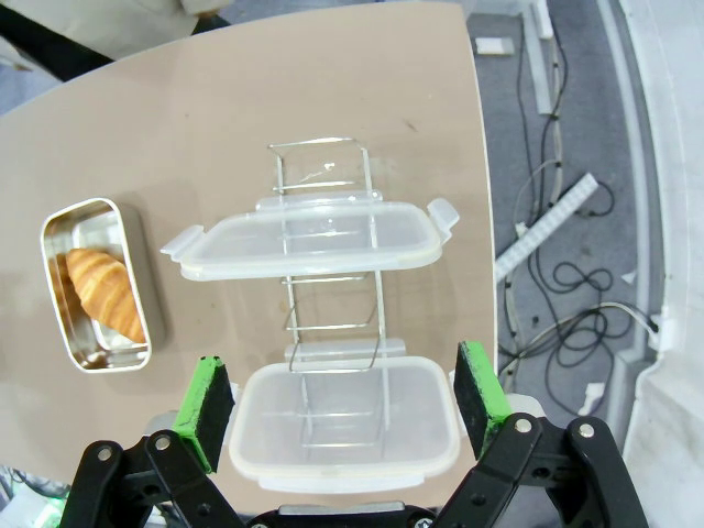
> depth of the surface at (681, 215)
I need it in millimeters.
approx. 1029 mm
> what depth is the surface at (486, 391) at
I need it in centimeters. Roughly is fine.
approx. 11 cm
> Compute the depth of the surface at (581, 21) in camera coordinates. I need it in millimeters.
approx. 1103 mm
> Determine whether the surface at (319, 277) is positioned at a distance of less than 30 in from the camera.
yep
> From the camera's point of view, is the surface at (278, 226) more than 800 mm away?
nope
